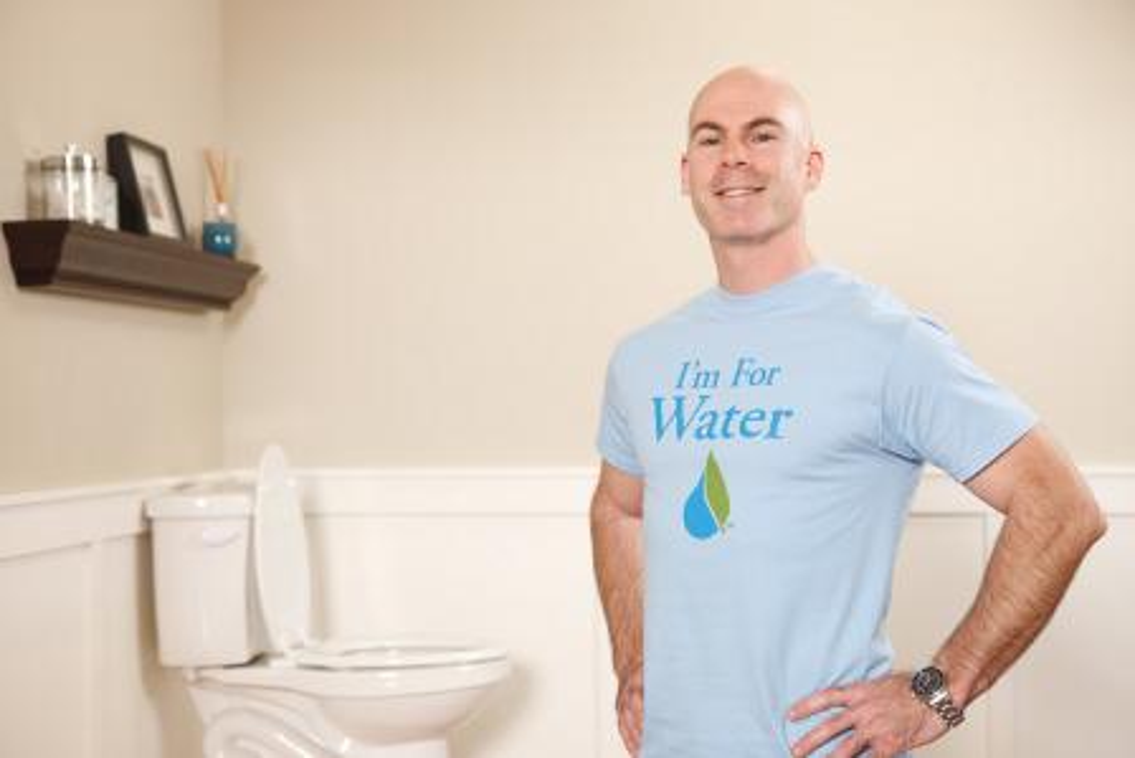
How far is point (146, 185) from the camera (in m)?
3.033
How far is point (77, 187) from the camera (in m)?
2.643
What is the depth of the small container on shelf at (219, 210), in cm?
336.7
